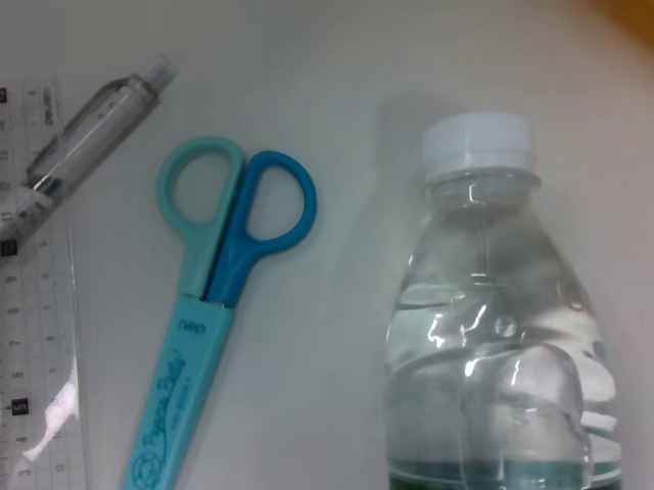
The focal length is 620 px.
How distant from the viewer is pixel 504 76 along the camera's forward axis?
8.34 inches

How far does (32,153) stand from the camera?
0.20 metres

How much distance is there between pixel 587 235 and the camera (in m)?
0.20

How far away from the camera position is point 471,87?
211mm

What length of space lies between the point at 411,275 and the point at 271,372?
54mm

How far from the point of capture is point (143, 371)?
195 millimetres

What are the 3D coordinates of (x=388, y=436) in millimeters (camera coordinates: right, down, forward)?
(16, 57, 186)

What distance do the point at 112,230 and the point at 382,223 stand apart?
0.290ft

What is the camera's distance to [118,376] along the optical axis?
0.20 m

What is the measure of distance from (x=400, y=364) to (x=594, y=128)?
10.3cm

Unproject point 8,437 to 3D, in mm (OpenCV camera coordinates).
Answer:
(-99, 58, 190)

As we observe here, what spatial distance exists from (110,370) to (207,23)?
12.1cm

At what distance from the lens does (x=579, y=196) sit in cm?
20.4

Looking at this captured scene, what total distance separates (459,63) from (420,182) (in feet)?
0.14

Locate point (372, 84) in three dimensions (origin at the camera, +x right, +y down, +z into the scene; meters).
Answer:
(0.013, -0.056, 0.212)

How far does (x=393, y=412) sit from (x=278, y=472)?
40mm

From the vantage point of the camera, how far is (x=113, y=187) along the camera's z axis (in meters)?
0.21

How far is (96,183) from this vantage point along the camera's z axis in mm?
207
